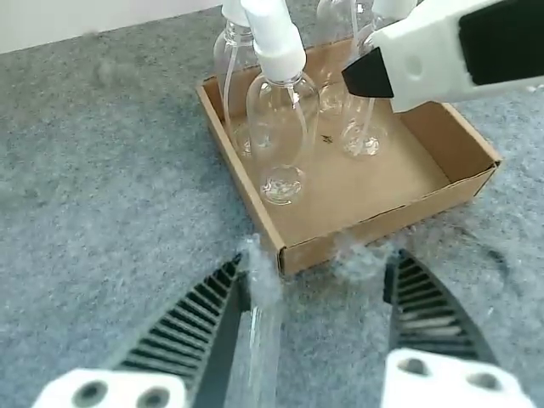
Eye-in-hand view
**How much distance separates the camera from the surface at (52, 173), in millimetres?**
Approximately 296mm.

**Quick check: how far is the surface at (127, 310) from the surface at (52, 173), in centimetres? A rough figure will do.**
Approximately 13cm.

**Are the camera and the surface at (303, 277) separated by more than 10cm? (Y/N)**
Y.

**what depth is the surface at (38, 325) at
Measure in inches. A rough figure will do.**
Approximately 9in.

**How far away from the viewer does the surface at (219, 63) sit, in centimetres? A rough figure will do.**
Approximately 24cm.

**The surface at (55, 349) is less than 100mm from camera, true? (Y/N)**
N.

